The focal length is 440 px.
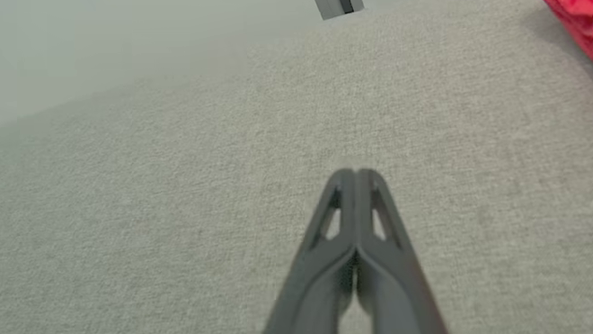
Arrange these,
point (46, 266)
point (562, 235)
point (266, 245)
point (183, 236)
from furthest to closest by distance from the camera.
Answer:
point (46, 266), point (183, 236), point (266, 245), point (562, 235)

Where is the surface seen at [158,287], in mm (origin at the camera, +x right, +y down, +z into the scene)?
(-62, 55, 215)

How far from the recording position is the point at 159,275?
219 millimetres

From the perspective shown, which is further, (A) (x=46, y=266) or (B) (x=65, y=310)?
(A) (x=46, y=266)

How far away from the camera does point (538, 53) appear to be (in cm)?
22.5

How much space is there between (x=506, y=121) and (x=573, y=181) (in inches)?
1.86

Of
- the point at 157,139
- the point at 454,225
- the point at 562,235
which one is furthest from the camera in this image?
the point at 157,139

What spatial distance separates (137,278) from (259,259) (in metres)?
0.066

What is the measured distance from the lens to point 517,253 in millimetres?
150

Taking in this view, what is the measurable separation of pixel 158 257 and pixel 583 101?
0.708 ft

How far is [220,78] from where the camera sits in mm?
376

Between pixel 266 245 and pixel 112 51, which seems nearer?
pixel 266 245

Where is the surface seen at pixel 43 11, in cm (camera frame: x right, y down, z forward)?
(-41.9, -26.1, 79.0)

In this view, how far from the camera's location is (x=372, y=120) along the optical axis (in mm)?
239

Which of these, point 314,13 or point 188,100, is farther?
point 314,13

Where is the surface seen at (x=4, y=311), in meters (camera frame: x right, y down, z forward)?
(-0.151, 0.075, 0.252)

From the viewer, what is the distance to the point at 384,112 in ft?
0.788

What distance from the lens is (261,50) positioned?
1.324 ft

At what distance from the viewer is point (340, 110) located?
0.848 feet

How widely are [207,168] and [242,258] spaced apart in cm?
8.2

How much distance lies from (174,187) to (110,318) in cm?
8.0

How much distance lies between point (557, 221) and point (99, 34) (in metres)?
0.817

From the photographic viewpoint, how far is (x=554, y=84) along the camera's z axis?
0.662ft
